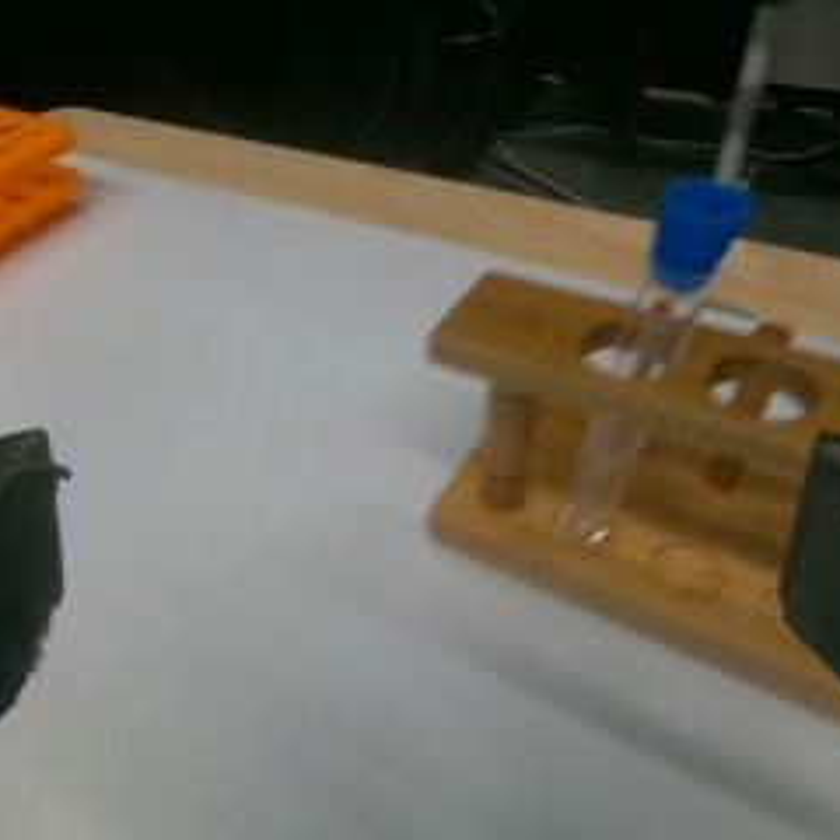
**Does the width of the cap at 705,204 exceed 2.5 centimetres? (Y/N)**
N

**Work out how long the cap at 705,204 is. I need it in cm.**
2.1

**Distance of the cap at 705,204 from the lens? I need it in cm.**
15.1

